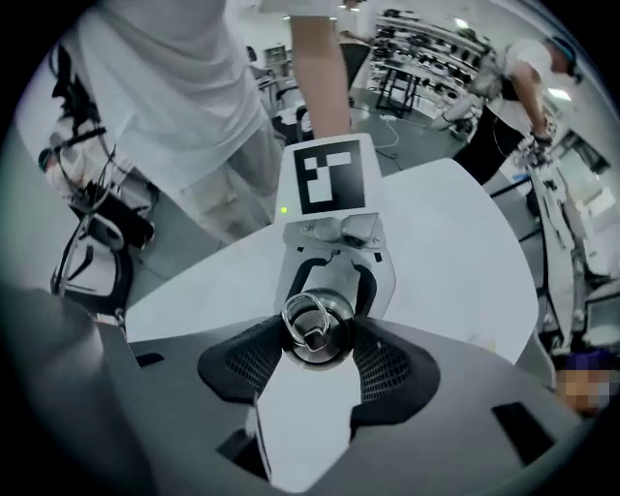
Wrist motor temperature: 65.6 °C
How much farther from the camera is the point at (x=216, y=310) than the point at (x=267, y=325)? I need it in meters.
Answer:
roughly 0.131 m
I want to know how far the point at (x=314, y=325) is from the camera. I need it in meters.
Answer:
roughly 0.093 m
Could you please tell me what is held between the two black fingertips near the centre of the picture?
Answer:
It is a round, shiny metallic object that looks like a cup with a wire loop at its top.
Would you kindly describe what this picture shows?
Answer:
This is a fisheye view of a busy indoor workspace, where a gripper holds a round metallic object above a white table while people stand nearby.
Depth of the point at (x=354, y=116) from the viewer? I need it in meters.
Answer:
roughly 1.491 m
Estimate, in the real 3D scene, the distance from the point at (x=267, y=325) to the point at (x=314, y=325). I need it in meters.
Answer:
roughly 0.031 m
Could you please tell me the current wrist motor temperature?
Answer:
The wrist motor temperature is 65.6 °C.
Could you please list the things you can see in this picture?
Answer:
I can see a gripper holding a metallic cup-like object, a white table, a device with a black-and-white square marker, some people, and shelves in the background.
